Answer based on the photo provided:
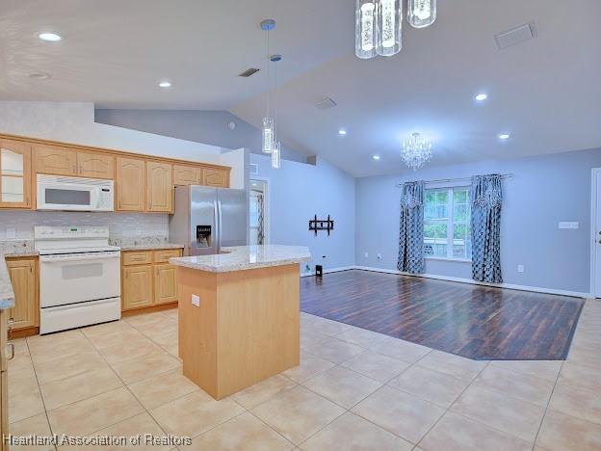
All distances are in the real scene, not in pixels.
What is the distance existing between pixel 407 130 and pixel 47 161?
205 inches

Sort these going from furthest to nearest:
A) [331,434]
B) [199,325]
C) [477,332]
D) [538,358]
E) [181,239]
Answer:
[181,239] > [477,332] > [538,358] > [199,325] > [331,434]

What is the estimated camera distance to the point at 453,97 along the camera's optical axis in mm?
4478

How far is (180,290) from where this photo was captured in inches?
104

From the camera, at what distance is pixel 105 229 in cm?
427

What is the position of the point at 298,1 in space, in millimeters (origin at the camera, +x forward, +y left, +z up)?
(2508, 19, 1731)

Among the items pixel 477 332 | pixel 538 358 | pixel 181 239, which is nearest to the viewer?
pixel 538 358

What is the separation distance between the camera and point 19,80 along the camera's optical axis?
3130mm

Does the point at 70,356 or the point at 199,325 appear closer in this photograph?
the point at 199,325

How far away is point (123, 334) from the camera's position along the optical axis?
3.52 meters

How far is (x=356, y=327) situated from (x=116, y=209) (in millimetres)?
3381

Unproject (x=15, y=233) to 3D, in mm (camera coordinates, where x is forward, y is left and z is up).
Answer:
(3737, 3275, -95)

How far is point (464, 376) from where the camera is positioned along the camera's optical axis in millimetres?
2617

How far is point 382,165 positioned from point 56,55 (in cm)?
606

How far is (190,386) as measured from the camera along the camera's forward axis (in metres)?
2.45

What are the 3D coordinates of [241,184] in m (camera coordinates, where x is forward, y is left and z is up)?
(5.16, 0.94, 0.65)

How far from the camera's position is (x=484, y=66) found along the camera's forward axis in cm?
380

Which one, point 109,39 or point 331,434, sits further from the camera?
point 109,39

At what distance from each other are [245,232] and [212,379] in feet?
9.56

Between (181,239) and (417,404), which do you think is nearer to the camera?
(417,404)

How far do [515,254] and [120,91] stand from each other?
268 inches

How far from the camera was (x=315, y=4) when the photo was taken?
2.60 meters

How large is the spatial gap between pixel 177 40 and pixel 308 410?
120 inches
